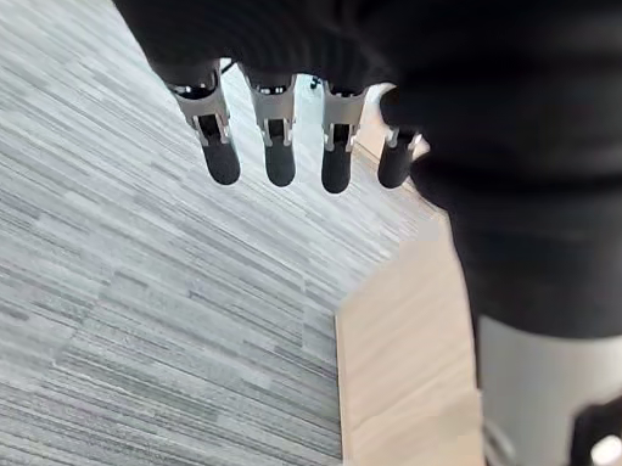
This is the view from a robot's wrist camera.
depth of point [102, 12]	53in
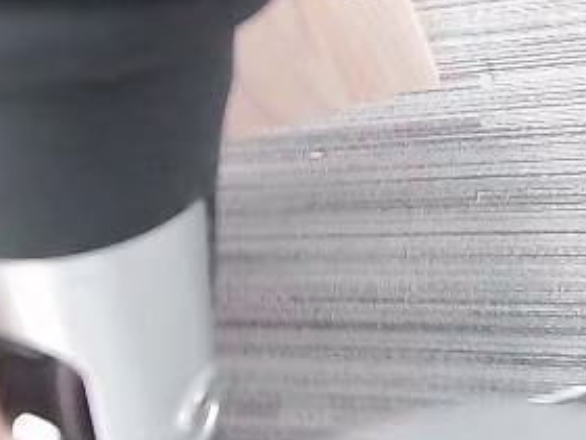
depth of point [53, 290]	3in
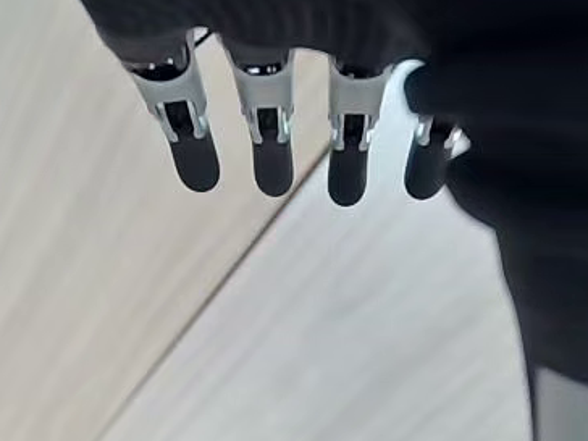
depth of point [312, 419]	12in
